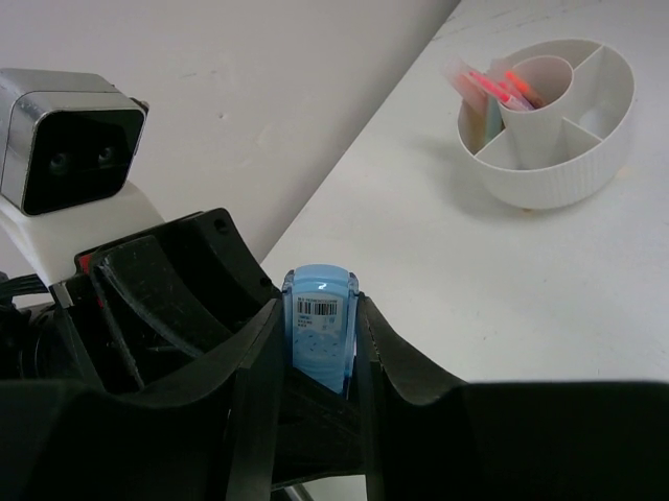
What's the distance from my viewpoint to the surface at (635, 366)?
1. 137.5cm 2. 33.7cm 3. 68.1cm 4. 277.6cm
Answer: 2
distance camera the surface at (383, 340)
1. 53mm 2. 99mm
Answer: 2
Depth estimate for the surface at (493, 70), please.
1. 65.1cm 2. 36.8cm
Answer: 2
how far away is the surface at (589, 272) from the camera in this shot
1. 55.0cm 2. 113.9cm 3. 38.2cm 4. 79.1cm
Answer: 3
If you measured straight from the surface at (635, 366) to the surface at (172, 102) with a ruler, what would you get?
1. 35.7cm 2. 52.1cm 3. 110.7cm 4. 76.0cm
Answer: 2
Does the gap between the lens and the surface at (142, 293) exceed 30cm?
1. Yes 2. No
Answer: 2
